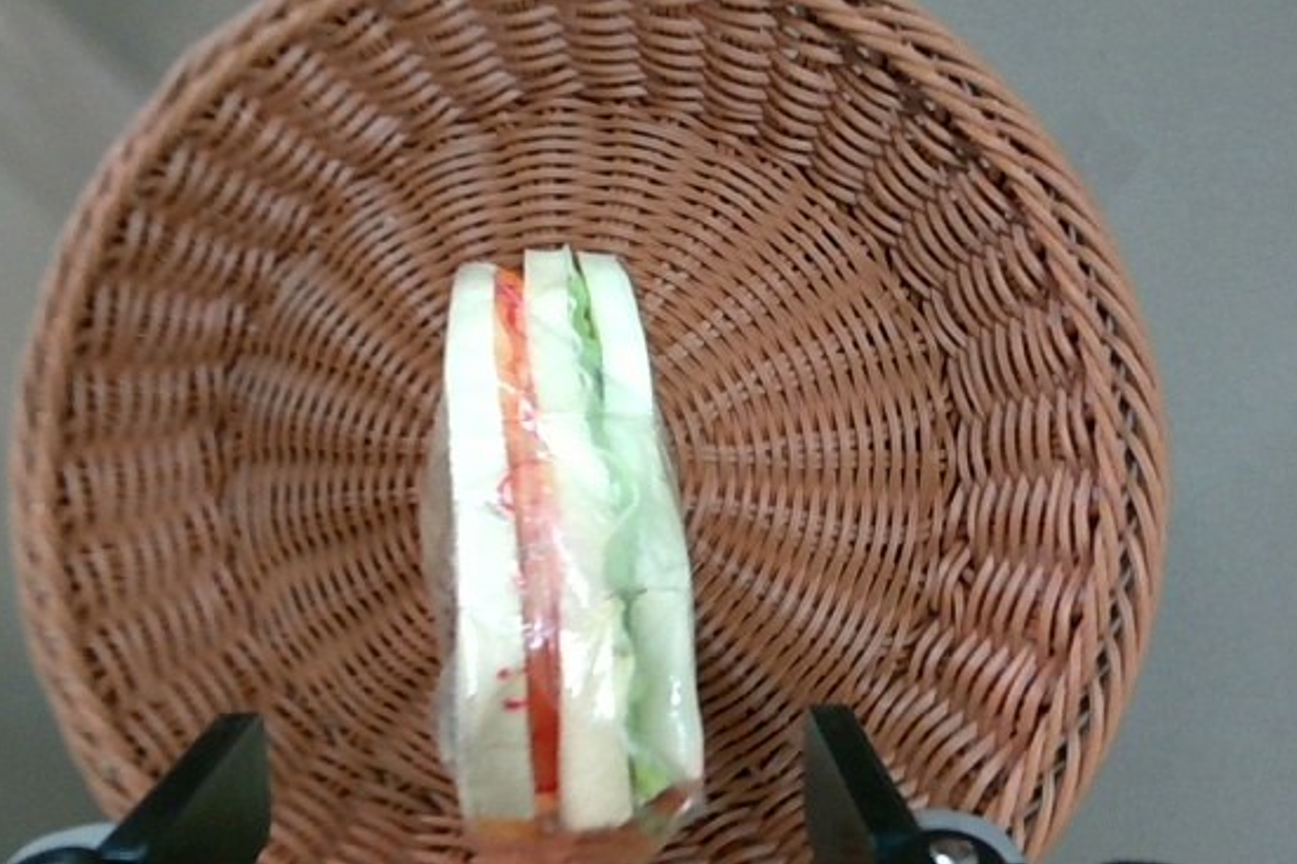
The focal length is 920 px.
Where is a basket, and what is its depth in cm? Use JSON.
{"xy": [945, 281], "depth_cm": 25.3}
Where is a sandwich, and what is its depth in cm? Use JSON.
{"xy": [556, 563], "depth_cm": 18.5}
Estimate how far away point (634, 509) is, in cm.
19.7
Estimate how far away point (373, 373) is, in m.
0.275
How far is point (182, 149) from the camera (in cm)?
24.5
